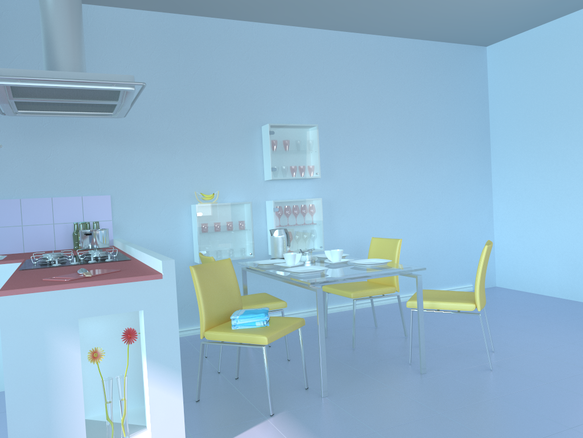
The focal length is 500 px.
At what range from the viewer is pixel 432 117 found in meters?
4.95

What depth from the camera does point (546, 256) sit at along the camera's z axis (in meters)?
4.71

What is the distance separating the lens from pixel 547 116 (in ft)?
15.1

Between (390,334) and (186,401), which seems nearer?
(186,401)

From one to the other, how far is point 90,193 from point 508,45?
412 centimetres

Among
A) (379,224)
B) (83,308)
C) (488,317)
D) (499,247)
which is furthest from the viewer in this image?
(499,247)

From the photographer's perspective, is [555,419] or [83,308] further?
[555,419]

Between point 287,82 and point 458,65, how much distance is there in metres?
1.92

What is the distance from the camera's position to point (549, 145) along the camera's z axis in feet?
15.1

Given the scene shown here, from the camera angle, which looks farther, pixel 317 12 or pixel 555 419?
pixel 317 12

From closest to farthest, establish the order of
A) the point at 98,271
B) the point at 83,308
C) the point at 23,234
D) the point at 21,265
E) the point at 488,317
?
the point at 83,308 → the point at 98,271 → the point at 21,265 → the point at 23,234 → the point at 488,317

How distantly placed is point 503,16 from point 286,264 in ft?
9.75

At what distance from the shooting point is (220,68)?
4.06 m

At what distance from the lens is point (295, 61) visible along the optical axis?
4.33 metres

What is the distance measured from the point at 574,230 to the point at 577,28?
1.73 metres

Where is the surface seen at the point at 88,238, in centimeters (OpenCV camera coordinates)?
(-113, 11, 281)

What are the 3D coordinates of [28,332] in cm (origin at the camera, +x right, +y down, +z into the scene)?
(-91, 39, 175)

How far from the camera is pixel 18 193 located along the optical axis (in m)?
3.47

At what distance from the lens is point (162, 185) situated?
3875 millimetres

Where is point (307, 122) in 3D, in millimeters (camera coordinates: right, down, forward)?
(141, -839, 4387)

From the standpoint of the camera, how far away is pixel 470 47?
515 cm

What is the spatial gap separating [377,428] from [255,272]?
1429mm

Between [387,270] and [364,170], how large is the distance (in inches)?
76.4
